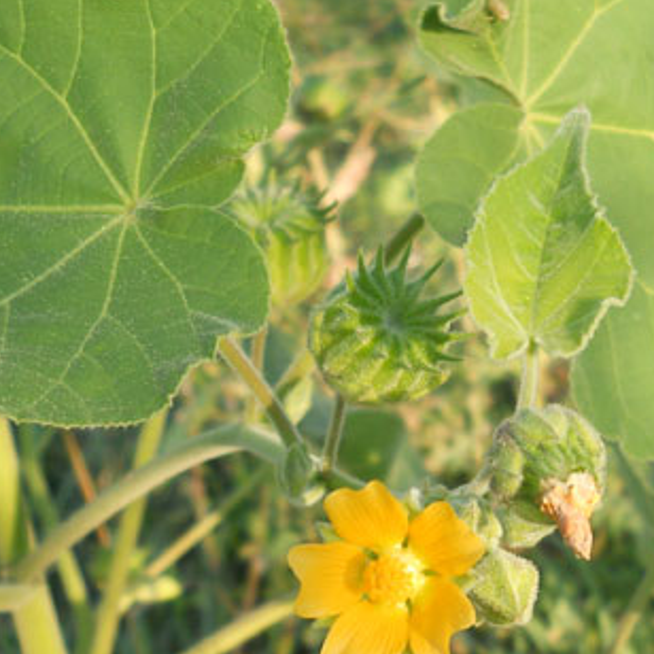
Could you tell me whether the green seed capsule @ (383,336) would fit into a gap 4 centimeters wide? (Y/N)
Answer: Y
